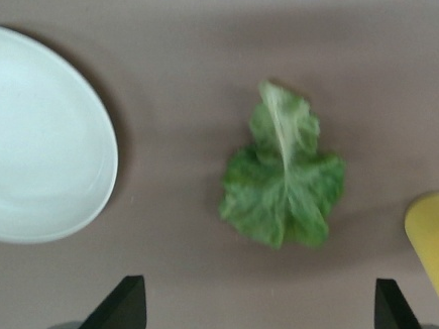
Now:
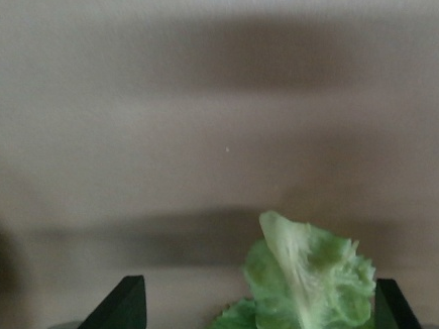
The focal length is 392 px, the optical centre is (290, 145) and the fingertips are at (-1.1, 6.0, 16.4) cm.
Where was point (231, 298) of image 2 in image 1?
[242, 143]
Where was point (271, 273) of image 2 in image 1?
[264, 120]
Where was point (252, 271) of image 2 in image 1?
[254, 122]
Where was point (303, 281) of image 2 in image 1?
[280, 120]
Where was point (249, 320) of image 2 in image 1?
[252, 156]
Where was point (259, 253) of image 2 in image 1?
[258, 111]
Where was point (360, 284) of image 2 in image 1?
[311, 129]
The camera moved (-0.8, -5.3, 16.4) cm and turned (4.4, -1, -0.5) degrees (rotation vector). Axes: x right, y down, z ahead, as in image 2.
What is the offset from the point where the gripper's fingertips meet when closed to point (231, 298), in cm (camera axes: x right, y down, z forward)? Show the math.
Match in image 1: (242, 143)
Lens distortion: small
With the camera's turn undone = (242, 143) rotated by (-4.4, 1, 0.5) degrees = (249, 173)
Shift in y = 173 − 298 = -125 px
Pixels from centre = 173 − 145 = 28 px
Depth = (focal length × move down − pixels from centre × move ahead) ÷ shift = (392 × (-5.3) − 28 × 16.4) ÷ (-125) = (-2077.6 − 459.2) ÷ (-125) = -2536.8 ÷ (-125) = 20.3 cm
Right of the camera = (x − centre x) × depth ÷ focal length = (231 − 290) × 20.3 ÷ 392 = -3.1 cm
Down from the camera = (y − centre y) × depth ÷ focal length = (298 − 145) × 20.3 ÷ 392 = 7.9 cm
From the fingertips = (right, down, depth) − fingertips = (-3.1, 7.9, 20.3) − (-1.1, 6.0, 16.4) = (-2.0, 1.9, 3.9) cm
If I closed now, would that point be between the fingertips? no
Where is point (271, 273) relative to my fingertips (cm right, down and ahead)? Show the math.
Match in image 1: (264, 120)
Lens distortion: small
With the camera's turn undone = (264, 120) rotated by (-4.4, 1, 0.5) degrees = (271, 150)
Shift in y = 150 − 273 = -123 px
Pixels from centre = 150 − 145 = 5 px
Depth = (focal length × move down − pixels from centre × move ahead) ÷ shift = (392 × (-5.3) − 5 × 16.4) ÷ (-123) = (-2077.6 − 82) ÷ (-123) = -2159.6 ÷ (-123) = 17.6 cm
Right of the camera = (x − centre x) × depth ÷ focal length = (271 − 290) × 17.6 ÷ 392 = -0.9 cm
Down from the camera = (y − centre y) × depth ÷ focal length = (273 − 145) × 17.6 ÷ 392 = 5.7 cm
From the fingertips = (right, down, depth) − fingertips = (-0.9, 5.7, 17.6) − (-1.1, 6.0, 16.4) = (0.2, -0.3, 1.2) cm
If I closed now, would that point be between the fingertips? maybe
